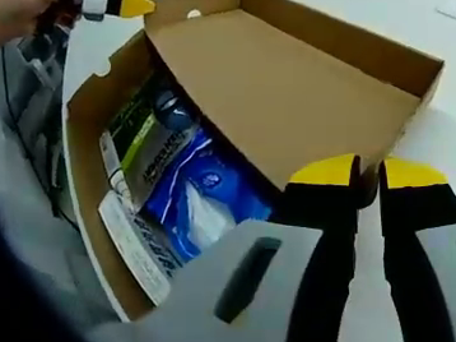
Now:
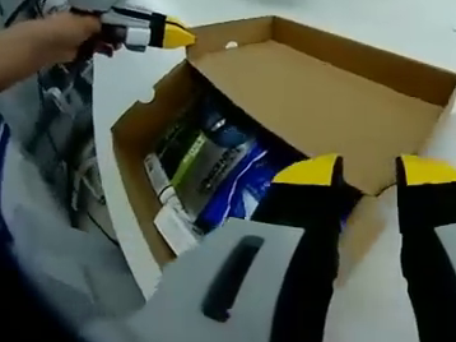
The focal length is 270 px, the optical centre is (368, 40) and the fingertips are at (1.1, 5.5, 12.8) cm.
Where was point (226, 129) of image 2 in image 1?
[175, 109]
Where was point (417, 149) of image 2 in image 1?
[390, 144]
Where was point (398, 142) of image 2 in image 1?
[368, 134]
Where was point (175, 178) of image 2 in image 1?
[124, 161]
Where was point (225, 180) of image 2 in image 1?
[168, 168]
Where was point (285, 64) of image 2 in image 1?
[251, 37]
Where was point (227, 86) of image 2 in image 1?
[176, 62]
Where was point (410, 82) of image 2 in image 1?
[387, 66]
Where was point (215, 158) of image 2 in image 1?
[162, 143]
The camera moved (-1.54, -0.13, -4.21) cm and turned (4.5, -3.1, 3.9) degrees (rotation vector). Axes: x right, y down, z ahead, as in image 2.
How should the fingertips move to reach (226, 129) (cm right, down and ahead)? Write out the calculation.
In image 1: (175, 109)
Lens distortion: too large to triangulate
Depth ~ 24.4 cm
Right of the camera ~ -14.9 cm
Down from the camera ~ 9.4 cm
Offset = (right, down, depth) - fingertips = (-14.9, 9.4, 24.4) - (1.1, 5.5, 12.8) = (-16.0, 3.9, 11.6) cm
Between the fingers? no
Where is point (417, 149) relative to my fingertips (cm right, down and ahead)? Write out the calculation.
In image 1: (390, 144)
Lens distortion: too large to triangulate
Depth ~ 20.0 cm
Right of the camera ~ 3.9 cm
Down from the camera ~ 8.8 cm
Offset = (right, down, depth) - fingertips = (3.9, 8.8, 20.0) - (1.1, 5.5, 12.8) = (2.8, 3.3, 7.2) cm
Between the fingers? no
